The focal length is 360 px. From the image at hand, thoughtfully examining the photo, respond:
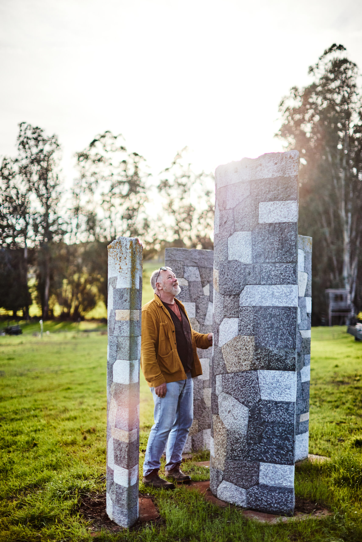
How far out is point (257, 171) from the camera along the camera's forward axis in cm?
339

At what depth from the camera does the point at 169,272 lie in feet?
12.4

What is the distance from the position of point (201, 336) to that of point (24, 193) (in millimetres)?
23663

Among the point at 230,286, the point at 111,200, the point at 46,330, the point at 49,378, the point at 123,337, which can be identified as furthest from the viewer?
the point at 111,200

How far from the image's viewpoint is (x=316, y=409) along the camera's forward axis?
6543 mm

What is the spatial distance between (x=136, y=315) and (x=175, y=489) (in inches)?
72.0

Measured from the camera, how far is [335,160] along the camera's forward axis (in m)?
20.4

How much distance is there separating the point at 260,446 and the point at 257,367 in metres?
0.69

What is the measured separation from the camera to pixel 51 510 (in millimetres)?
3217

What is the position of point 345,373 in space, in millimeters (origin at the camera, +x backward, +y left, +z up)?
(-9234, -4199, -2613)

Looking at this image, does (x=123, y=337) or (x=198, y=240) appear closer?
(x=123, y=337)

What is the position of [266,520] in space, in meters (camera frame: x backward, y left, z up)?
(-3.03, -0.71, -2.09)

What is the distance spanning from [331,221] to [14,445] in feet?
68.9

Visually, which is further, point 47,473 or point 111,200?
point 111,200

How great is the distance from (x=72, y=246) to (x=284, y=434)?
24.3 metres

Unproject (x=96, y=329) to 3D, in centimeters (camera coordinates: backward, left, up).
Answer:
(-2081, 487, -336)

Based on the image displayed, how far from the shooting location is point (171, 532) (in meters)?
2.82

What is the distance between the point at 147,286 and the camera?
3134cm

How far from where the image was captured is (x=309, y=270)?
15.1ft

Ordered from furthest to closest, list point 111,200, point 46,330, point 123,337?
point 111,200
point 46,330
point 123,337

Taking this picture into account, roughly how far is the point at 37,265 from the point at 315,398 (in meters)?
22.2

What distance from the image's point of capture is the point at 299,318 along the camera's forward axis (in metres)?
4.33

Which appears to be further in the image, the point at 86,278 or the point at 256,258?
the point at 86,278
